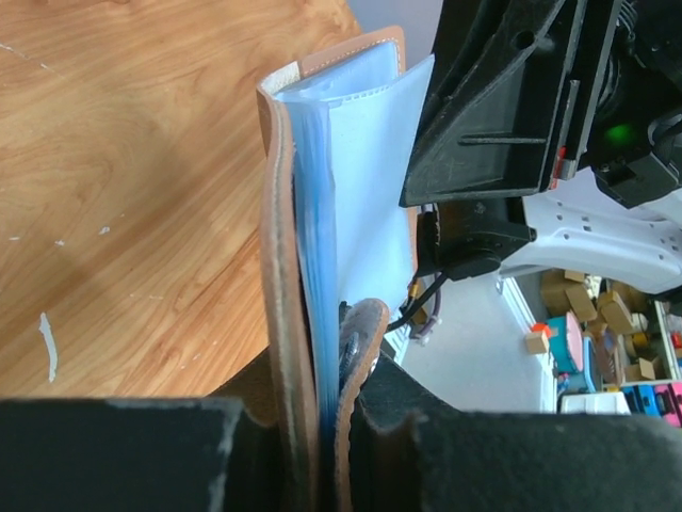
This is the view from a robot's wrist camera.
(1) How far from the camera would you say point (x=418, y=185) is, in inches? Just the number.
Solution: 6.8
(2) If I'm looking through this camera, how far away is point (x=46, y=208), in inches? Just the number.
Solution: 9.4
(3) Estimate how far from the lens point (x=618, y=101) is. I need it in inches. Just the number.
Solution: 10.6
